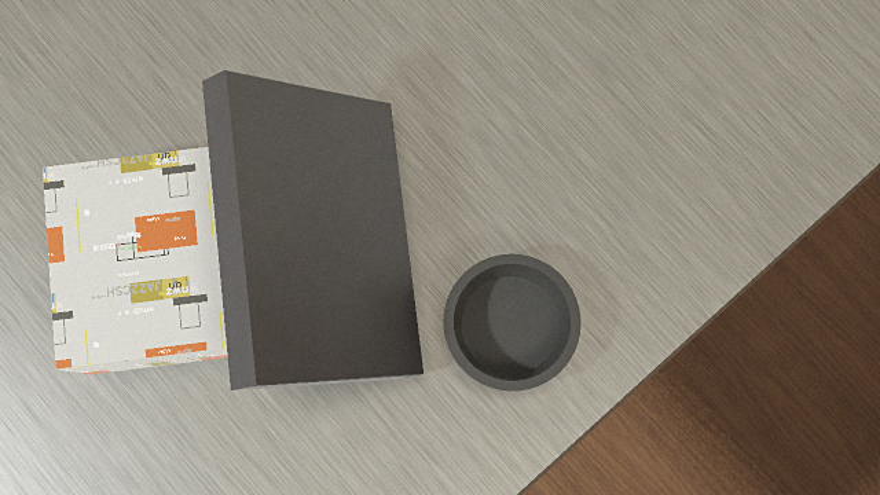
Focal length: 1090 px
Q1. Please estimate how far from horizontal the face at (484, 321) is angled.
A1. 0 degrees

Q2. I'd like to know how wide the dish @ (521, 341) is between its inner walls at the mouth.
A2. 54 mm

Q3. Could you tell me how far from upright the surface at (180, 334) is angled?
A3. 90 degrees

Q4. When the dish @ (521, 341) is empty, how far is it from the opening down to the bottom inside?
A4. 15 mm

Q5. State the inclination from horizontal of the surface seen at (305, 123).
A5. 48 degrees

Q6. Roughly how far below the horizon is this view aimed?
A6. 80 degrees

